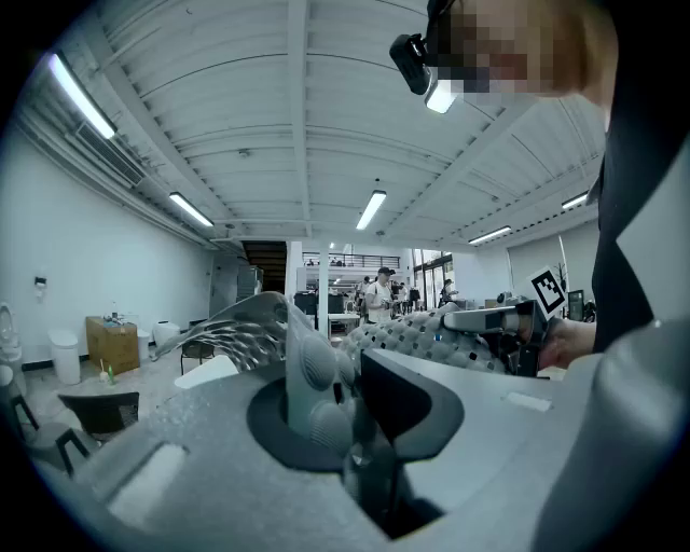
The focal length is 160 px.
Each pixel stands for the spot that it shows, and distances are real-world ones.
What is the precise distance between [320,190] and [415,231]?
245.3cm

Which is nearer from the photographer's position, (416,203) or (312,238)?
(416,203)

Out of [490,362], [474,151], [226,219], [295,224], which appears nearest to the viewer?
[490,362]

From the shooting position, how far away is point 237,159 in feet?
5.195

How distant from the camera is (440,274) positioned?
435.9cm

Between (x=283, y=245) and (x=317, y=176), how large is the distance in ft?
8.016

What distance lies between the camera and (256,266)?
3681 mm

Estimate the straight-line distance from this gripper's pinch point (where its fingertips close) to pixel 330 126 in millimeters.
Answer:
1999

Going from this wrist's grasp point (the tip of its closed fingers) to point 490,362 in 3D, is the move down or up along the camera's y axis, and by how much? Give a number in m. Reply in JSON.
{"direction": "down", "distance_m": 0.056}

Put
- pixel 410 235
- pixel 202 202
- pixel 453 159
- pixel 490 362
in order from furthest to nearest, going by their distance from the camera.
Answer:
1. pixel 410 235
2. pixel 202 202
3. pixel 453 159
4. pixel 490 362

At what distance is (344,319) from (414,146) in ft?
10.849

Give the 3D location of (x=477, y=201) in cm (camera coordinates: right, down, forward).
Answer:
(233.5, -132.6, 235.8)

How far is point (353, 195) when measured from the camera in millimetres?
2555

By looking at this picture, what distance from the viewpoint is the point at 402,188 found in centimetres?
233.6

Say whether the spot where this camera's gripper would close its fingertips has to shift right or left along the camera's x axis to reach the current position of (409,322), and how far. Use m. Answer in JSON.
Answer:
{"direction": "right", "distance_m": 0.083}

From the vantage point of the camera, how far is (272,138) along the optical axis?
1.400m

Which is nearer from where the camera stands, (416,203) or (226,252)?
(416,203)

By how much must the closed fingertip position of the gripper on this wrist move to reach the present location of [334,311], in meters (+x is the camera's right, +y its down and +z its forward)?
(-0.312, 0.813, 3.674)

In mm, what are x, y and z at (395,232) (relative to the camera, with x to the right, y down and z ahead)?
(1073, -953, 3567)

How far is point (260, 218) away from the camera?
304.0 cm

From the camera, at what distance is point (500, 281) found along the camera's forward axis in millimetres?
3494

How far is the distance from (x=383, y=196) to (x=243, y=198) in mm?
2322

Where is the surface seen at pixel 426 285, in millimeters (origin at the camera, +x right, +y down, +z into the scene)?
(2234, 309, 4384)

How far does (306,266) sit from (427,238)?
324.2cm

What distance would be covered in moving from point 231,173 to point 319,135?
1.375m

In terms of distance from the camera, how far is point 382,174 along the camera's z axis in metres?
2.052

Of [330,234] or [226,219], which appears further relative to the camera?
[330,234]
